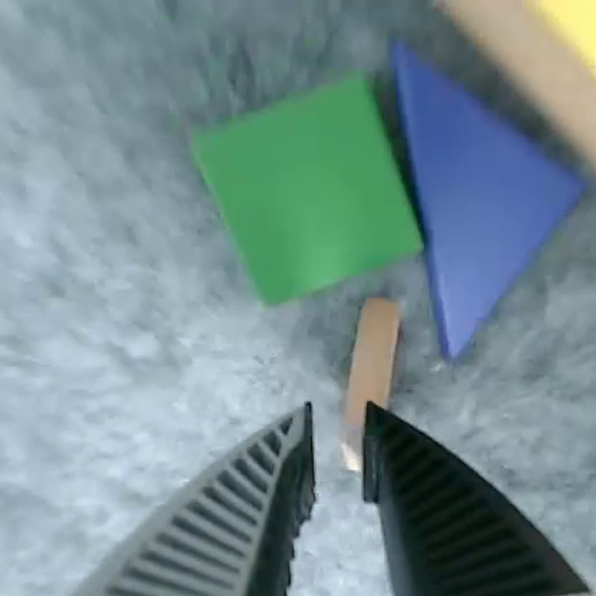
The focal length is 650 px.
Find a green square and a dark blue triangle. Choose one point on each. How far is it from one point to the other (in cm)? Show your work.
Green square: at (303, 175), depth ≈ 12.5 cm
Dark blue triangle: at (493, 196), depth ≈ 13.0 cm
Offset across the image ≈ 3.8 cm
Depth offset = 13.0 - 12.5 = 0.5 cm
Total distance = √(offset across the image² + depth offset²) = √(3.8² + 0.5²) = 3.8 cm
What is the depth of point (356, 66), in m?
0.127
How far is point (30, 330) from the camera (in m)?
0.150
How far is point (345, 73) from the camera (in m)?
0.128
